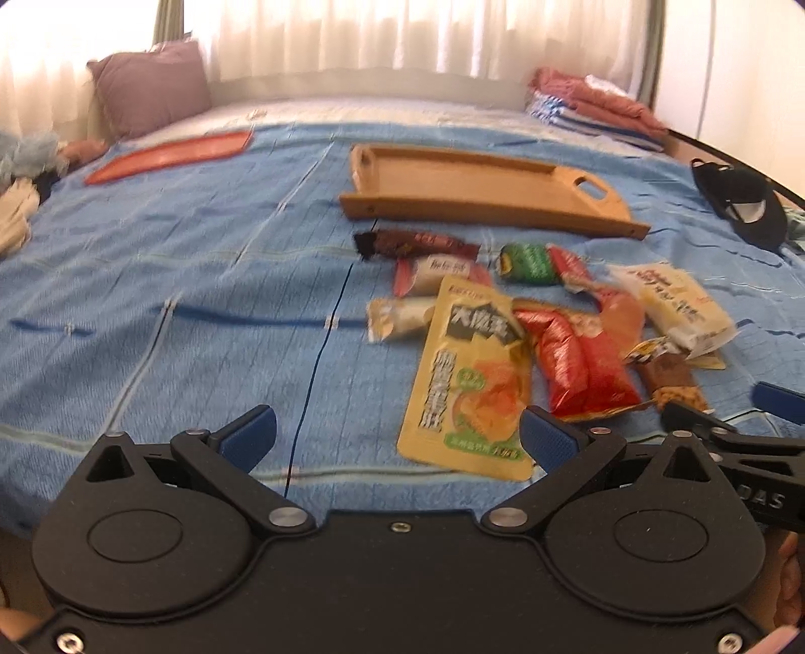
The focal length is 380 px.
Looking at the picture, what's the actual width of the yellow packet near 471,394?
2.5 in
